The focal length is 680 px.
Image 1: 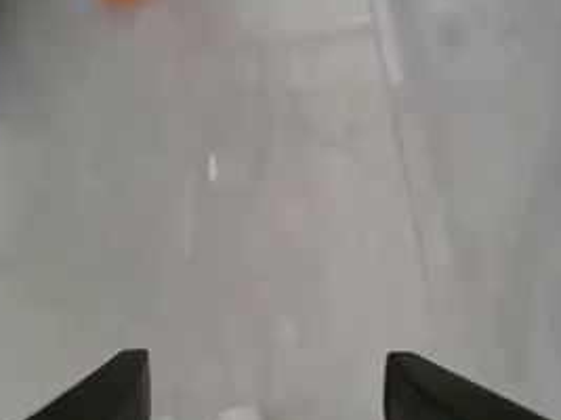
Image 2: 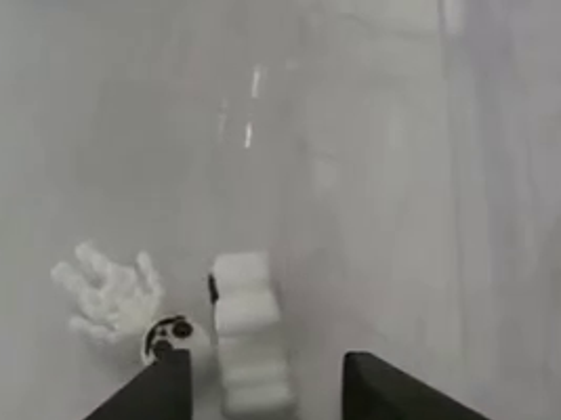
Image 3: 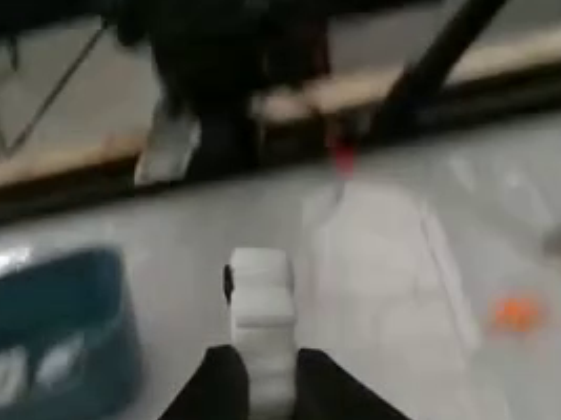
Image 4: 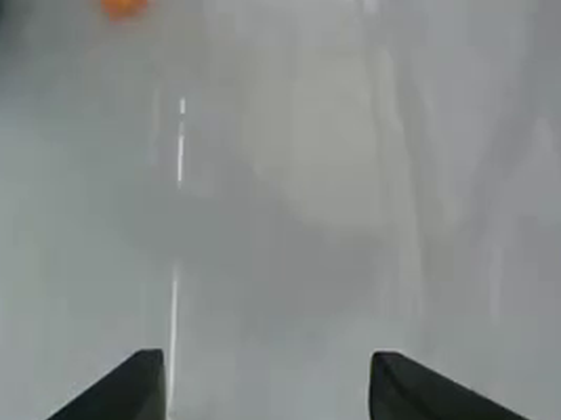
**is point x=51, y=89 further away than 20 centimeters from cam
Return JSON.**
{"answer": true}

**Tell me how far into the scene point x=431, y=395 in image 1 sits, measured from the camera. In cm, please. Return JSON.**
{"answer_cm": 8.8}

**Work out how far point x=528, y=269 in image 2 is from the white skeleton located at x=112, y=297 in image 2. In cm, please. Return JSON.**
{"answer_cm": 7.3}

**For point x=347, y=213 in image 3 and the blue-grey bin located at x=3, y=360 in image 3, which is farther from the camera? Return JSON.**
{"answer": "point x=347, y=213 in image 3"}

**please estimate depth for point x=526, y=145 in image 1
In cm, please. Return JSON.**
{"answer_cm": 21.0}

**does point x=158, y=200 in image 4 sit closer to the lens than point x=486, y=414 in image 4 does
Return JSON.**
{"answer": false}

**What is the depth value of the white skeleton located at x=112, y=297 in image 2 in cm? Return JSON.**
{"answer_cm": 11.4}

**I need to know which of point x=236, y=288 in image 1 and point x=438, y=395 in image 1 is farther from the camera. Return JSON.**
{"answer": "point x=236, y=288 in image 1"}

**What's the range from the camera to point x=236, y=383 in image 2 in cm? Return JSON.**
{"answer_cm": 10.7}

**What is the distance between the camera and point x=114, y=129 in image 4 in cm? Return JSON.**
{"answer_cm": 28.0}

